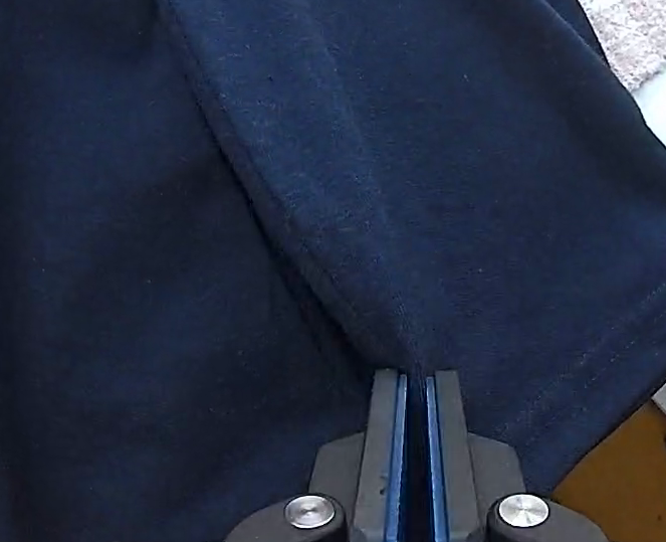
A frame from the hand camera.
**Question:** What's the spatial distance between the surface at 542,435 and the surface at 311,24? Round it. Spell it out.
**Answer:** Five inches

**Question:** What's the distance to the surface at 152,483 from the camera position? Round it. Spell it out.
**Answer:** Six inches

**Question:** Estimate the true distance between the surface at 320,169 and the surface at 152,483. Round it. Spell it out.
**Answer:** Three inches

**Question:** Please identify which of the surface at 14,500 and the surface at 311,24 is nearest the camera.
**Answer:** The surface at 14,500

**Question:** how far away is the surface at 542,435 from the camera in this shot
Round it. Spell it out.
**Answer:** Six inches

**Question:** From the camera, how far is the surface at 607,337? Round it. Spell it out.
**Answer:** Six inches

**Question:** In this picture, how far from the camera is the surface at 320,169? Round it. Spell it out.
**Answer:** Six inches

